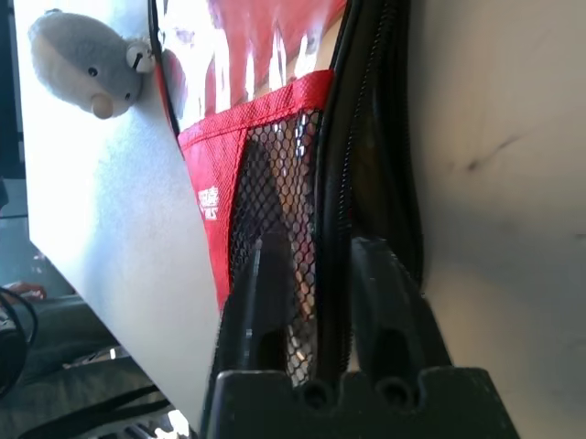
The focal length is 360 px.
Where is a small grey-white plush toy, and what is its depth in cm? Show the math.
Position in the image: (88, 66)
Edges: (65, 101), (104, 24)
Apparent size = √((104 - 65)² + (101 - 24)²) = 86 px
Real size ≈ 6.4 cm
Depth = focal length · real size / apparent size = 360 · 6.4 / 86 = 26.8 cm
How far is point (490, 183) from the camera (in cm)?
11.8
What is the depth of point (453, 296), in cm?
12.8
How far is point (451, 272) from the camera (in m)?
0.128
